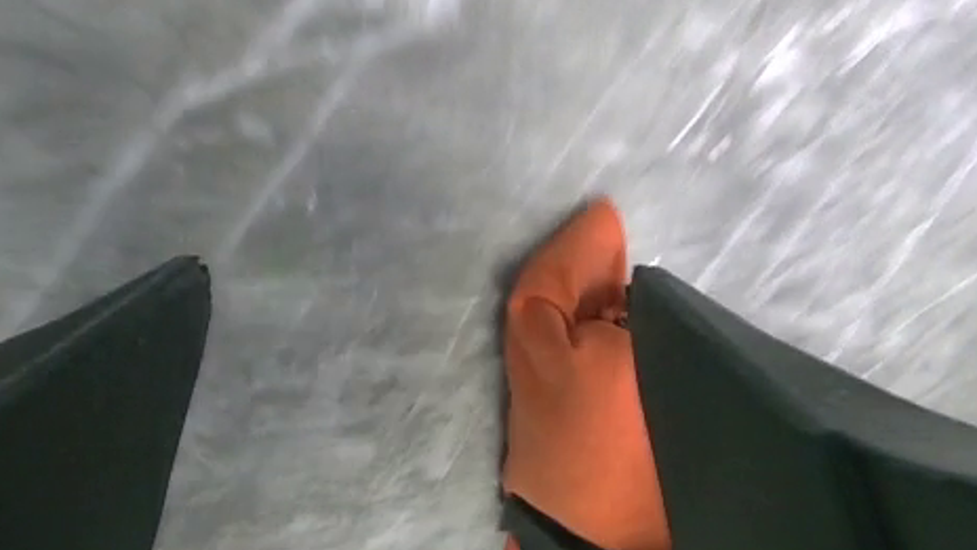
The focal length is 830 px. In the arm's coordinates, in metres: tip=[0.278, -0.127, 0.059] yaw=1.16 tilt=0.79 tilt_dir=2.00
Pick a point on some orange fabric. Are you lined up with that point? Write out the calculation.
Orange fabric: pixel (582, 456)
Going straight down, the gripper lands at: (295, 193)
Error right in the image ~ 0.063 m
Error up in the image ~ -0.075 m
Image right, in the arm's axes = (cos(yaw), sin(yaw)) = (cos(1.16), sin(1.16)) = (0.399, 0.917)
Image up, in the arm's axes = (-sin(yaw), cos(yaw)) = (-0.917, 0.399)
Move = error right * image right + error up * image up = 0.063 * (0.399, 0.917) + (-0.075) * (-0.917, 0.399) = (0.094, 0.028) m
Target = tip + move = (0.278, -0.127) + (0.094, 0.028) = (0.372, -0.099) m
Length of the move = sqrt(0.094**2 + 0.028**2) = 0.098 m
Lined up (within 0.02 m)? 0.098 >= 0.02, so no
